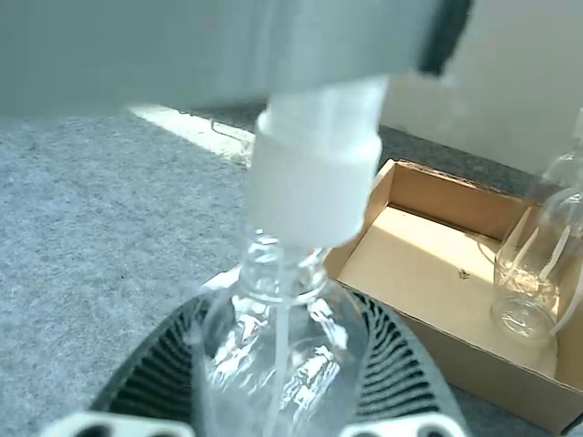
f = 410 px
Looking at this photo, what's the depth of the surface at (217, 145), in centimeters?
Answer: 41.9 centimeters
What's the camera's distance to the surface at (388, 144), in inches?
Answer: 17.6 inches
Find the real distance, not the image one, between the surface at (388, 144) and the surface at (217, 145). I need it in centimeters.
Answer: 18.3 centimeters
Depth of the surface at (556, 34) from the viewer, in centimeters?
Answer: 35.5 centimeters
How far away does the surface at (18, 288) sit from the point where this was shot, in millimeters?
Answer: 258 millimeters
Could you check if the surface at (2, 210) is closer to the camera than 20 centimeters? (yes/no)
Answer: No
